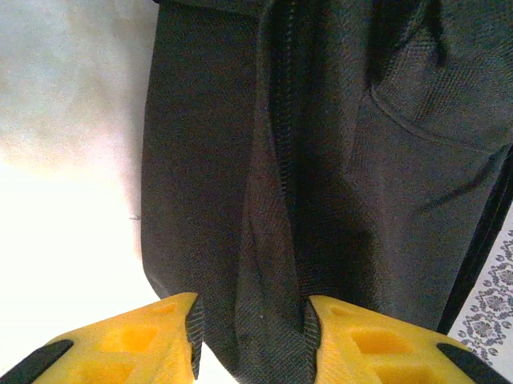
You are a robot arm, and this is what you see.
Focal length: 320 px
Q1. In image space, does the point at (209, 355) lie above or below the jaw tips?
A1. In the picture, the point at (209, 355) is below the jaw tips.

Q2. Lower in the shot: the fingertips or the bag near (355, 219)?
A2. In the shot, the fingertips appear lower than the bag near (355, 219).

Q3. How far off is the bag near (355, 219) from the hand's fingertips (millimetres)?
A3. The bag near (355, 219) is 43 millimetres away.

